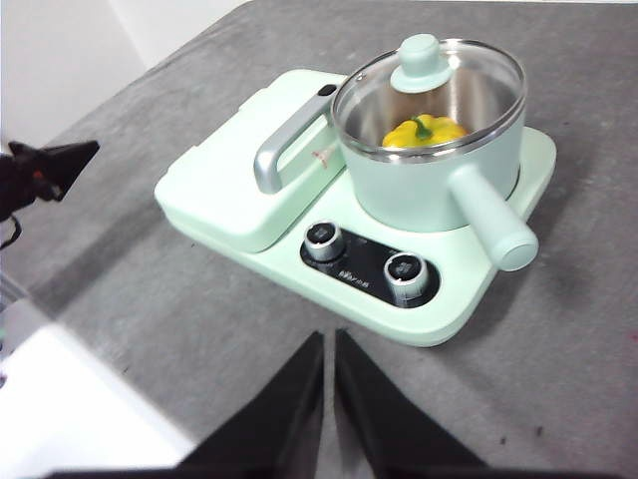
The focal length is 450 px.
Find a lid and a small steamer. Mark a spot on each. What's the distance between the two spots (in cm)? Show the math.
Lid: at (431, 84), depth ≈ 35.2 cm
Small steamer: at (424, 191), depth ≈ 35.5 cm
Gap in the image plane ≈ 8.3 cm
Depth gap = 35.5 - 35.2 = 0.3 cm
Distance = sqrt(gap in the image plane^2 + depth gap^2) = sqrt(8.3^2 + 0.3^2) = 8.3 cm
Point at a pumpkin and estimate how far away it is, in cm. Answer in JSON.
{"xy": [424, 131], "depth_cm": 39.5}
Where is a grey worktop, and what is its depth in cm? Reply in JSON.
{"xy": [558, 340], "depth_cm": 35.7}
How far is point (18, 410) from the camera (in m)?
0.45
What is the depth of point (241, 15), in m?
1.00
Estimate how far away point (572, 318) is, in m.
0.37
